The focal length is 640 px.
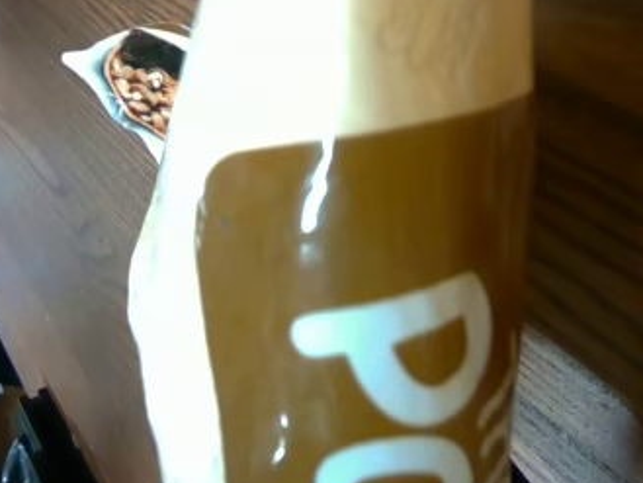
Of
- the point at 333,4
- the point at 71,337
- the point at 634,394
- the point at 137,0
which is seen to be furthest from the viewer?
the point at 71,337

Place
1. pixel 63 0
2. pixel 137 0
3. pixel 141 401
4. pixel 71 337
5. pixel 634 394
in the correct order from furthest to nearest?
pixel 71 337, pixel 141 401, pixel 63 0, pixel 137 0, pixel 634 394

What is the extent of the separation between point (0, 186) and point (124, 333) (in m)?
0.207

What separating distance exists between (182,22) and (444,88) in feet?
0.553

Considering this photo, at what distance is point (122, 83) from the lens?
14.0cm

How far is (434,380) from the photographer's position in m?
0.056

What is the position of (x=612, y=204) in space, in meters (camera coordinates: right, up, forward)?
(0.048, 0.006, 0.102)

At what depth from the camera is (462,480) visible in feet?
0.195

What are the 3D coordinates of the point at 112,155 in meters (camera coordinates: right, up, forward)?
(-0.088, 0.037, 0.272)

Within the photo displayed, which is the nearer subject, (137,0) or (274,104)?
(274,104)

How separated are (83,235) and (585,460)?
272 millimetres

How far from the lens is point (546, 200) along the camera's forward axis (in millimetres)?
112

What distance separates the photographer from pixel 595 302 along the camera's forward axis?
0.109m

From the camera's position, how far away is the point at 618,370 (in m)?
0.109

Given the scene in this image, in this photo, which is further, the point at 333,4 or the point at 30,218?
the point at 30,218

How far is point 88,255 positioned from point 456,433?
0.300 meters

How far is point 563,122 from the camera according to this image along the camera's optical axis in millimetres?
106

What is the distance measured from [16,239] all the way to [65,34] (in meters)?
0.207

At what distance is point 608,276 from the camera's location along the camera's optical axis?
10.6 cm

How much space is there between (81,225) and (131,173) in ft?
0.274

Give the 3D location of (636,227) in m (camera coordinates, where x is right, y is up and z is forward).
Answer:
(0.051, 0.002, 0.100)

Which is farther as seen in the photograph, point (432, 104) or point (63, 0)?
point (63, 0)

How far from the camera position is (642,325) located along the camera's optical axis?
4.06 inches
